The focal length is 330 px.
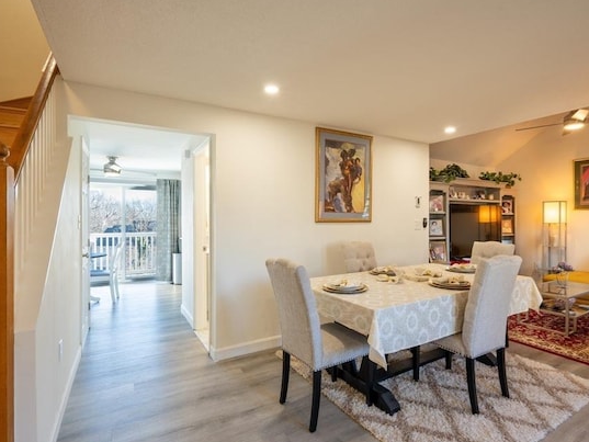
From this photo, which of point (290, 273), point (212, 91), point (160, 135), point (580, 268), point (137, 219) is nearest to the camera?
point (290, 273)

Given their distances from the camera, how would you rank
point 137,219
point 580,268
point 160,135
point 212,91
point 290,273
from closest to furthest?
point 290,273 < point 212,91 < point 160,135 < point 580,268 < point 137,219

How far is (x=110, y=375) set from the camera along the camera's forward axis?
112 inches

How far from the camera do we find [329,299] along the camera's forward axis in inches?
89.1

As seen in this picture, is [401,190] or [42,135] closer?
[42,135]

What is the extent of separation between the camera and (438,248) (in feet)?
16.7

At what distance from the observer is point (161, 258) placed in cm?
709

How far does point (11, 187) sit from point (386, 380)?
262 centimetres

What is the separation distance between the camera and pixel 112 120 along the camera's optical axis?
2740mm

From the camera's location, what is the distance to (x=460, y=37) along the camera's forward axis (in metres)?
1.92

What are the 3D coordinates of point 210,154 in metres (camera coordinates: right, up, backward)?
(-0.82, 0.65, -3.29)

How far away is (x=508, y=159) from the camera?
6307 mm

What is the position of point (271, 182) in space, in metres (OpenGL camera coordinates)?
(-0.23, 0.40, -3.45)

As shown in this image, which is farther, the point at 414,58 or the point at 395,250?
the point at 395,250

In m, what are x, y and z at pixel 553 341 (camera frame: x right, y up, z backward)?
(2.66, -1.24, -3.30)

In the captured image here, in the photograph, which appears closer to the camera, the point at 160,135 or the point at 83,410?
the point at 83,410

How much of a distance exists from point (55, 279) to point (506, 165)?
7.18m

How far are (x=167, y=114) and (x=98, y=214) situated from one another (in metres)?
5.20

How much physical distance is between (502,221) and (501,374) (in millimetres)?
4599

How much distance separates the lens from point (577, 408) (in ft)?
7.07

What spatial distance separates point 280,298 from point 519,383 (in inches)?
77.9

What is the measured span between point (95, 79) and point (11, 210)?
1490mm

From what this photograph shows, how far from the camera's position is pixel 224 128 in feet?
10.5
